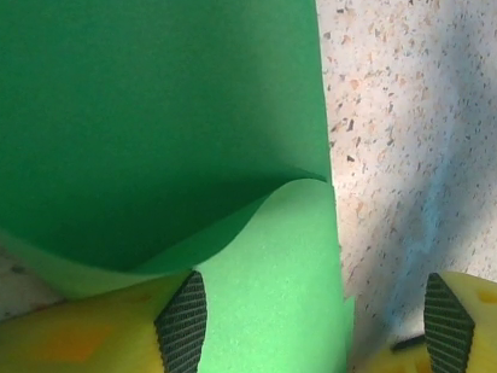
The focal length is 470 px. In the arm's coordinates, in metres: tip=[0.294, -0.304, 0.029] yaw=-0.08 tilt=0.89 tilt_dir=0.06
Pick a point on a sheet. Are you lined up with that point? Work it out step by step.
Sheet: pixel (127, 98)
Where the gripper would land if lowered straight down: (247, 255)
Offset right in the image ≈ -0.023 m
Offset up in the image ≈ 0.043 m
Image right, in the arm's axes = (cos(yaw), sin(yaw)) = (cos(-0.08), sin(-0.08)) = (0.997, -0.080)
Image up, in the arm's axes = (-sin(yaw), cos(yaw)) = (0.080, 0.997)
Move = offset right × image right + offset up × image up = -0.023 × (0.997, -0.080) + 0.043 × (0.080, 0.997) = (-0.019, 0.045) m
Target = tip + move = (0.294, -0.304) + (-0.019, 0.045) = (0.275, -0.259) m
Length of the move = √((-0.019)² + 0.045²) = 0.049 m
Lined up (within 0.02 m)? 0.049 ≥ 0.02, so no
